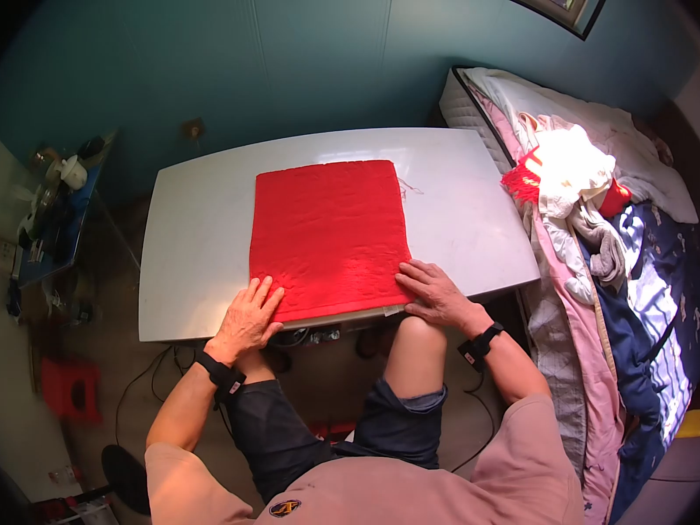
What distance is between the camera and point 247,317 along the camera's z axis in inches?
16.94

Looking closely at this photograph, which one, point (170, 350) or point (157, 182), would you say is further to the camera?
point (170, 350)

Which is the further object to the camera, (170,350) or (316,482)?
(170,350)

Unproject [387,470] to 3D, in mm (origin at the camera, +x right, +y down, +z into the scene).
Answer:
(53, 302, 301)

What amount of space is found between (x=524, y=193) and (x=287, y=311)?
0.60 meters

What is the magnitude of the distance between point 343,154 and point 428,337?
1374 mm

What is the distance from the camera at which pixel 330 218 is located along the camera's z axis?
0.56 m

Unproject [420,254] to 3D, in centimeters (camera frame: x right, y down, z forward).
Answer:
(14.8, -1.6, 55.1)

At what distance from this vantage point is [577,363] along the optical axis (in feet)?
1.35

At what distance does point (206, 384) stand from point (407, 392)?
34.5cm

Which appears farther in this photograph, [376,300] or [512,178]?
[512,178]

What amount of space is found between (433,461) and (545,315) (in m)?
0.43

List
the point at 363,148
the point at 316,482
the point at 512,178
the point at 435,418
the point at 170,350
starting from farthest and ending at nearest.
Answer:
the point at 363,148
the point at 170,350
the point at 512,178
the point at 435,418
the point at 316,482

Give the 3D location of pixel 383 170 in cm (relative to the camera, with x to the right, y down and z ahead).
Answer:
(7.7, -21.5, 60.1)

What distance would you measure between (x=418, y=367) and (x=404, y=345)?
4.8cm

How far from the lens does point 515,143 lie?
22.43 inches

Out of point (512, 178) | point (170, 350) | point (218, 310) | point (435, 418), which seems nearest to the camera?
point (435, 418)

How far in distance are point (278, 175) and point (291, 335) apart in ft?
1.41

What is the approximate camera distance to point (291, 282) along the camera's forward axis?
1.682 ft

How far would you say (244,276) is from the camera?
0.52 meters

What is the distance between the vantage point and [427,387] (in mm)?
446

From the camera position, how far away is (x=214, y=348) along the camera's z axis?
1.228 feet

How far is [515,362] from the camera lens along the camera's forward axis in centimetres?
34.1
